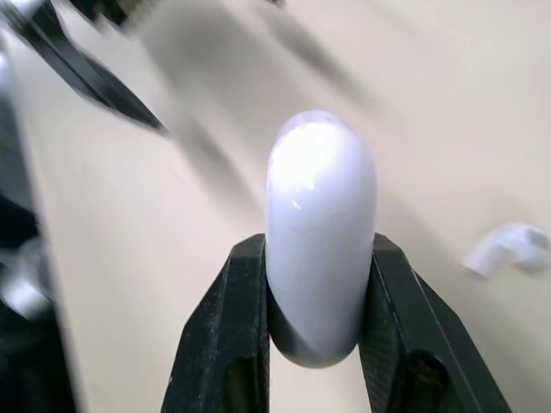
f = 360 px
What's the depth to pixel (x=70, y=293)?
Options: 8 in | 5 in
Answer:
8 in
Let me know the depth of pixel (x=377, y=279).
Options: 14 in | 5 in | 8 in | 3 in
Answer:
3 in
Please determine whether pixel (x=306, y=253) is closer to the camera than pixel (x=17, y=34).
Options: Yes | No
Answer:
Yes
Could you tell me how far apart pixel (x=377, y=279) and pixel (x=242, y=258) really are? Measure in inches.
Answer:
1 in.
